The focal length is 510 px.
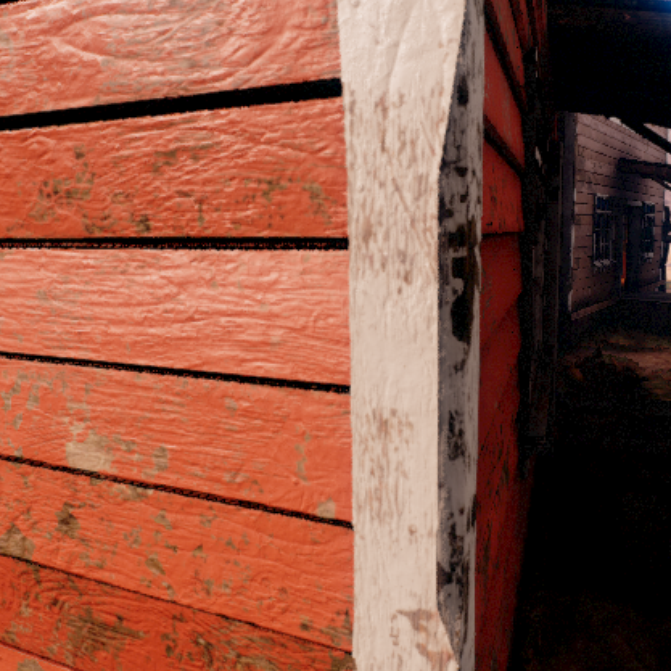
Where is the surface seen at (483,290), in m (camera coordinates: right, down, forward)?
(0.30, -0.09, 1.02)

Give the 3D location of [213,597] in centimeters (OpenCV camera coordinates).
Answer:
(-20, 44, 95)

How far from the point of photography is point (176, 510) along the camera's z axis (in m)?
0.97

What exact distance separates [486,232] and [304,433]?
0.50 metres

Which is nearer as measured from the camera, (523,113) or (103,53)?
(103,53)

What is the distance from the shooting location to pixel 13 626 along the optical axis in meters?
1.20

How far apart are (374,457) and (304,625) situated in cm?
33

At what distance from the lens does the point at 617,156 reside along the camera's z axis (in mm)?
10828

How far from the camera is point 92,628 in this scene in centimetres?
111

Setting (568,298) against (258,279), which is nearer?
(258,279)

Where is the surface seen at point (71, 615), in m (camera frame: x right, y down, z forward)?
(-0.51, 0.55, 1.13)

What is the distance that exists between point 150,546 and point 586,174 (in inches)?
422

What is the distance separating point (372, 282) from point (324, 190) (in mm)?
152

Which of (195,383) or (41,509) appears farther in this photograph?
(41,509)

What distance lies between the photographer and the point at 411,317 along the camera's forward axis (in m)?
0.69

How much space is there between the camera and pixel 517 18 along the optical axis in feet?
4.63

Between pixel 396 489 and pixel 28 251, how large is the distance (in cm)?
80

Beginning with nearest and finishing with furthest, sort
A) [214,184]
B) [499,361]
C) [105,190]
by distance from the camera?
[214,184] < [105,190] < [499,361]

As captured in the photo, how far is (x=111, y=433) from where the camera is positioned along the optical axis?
3.24 feet

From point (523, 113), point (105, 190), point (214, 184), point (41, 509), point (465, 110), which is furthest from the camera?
point (523, 113)

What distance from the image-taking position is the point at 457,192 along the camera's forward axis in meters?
0.65

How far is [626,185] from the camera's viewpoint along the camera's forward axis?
11596 millimetres

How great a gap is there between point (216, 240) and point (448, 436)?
46 cm
